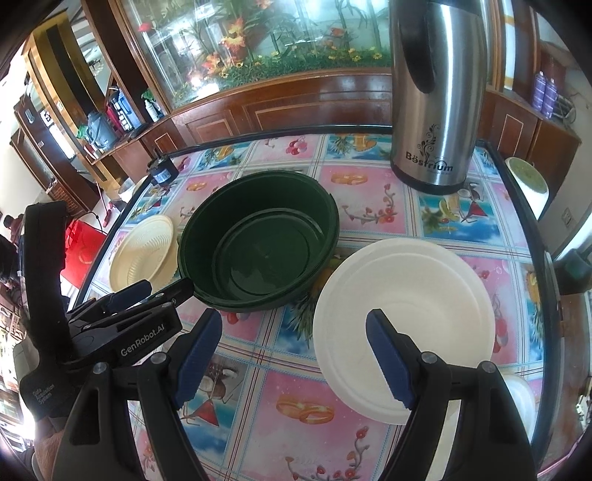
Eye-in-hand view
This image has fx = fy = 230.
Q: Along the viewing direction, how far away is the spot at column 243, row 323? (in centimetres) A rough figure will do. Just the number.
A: 23
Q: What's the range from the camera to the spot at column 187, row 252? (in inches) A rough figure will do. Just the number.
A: 9
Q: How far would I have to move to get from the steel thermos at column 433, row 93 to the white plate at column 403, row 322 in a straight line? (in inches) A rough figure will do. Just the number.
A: 9
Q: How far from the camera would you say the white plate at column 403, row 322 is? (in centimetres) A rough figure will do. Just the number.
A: 19
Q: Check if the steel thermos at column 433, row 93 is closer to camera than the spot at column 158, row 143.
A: Yes
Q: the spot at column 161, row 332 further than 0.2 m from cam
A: No
